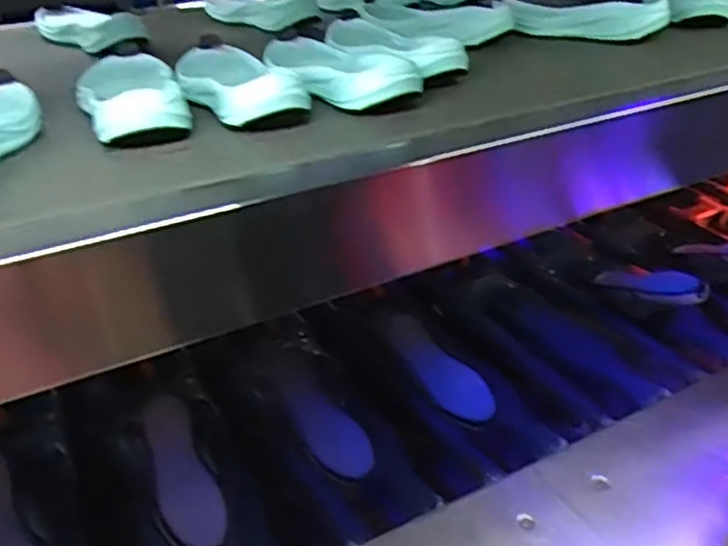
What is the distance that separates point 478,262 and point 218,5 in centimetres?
59.9

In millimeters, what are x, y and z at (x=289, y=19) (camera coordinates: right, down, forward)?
(-99, -337, 902)

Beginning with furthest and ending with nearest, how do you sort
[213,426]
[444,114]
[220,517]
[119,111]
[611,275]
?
[611,275] → [213,426] → [220,517] → [444,114] → [119,111]

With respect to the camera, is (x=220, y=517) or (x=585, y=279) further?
(x=585, y=279)

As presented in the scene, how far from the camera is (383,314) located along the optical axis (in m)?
1.068

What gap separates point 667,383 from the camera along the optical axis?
42.15 inches

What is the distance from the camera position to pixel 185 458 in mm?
805

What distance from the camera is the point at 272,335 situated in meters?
1.061

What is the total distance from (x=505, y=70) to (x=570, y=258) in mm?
533

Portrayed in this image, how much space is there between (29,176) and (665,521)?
71.2cm

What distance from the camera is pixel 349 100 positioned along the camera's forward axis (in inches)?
23.34

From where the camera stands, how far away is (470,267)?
119.7 centimetres

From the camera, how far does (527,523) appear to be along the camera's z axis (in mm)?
732

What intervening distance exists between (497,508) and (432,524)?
7.6 centimetres

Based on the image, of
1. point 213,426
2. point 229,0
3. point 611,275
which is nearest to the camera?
point 213,426

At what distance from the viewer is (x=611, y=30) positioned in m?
0.816

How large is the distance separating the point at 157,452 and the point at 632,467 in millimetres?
558

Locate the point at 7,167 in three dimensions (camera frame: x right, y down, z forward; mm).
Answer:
(-275, -81, 522)

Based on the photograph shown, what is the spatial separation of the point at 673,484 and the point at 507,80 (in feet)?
1.682

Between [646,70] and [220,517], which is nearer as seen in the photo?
[220,517]

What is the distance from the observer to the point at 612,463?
797 millimetres

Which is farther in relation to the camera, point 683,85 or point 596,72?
point 596,72

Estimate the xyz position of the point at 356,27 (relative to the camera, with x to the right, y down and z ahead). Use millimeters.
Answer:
(-9, -288, 795)
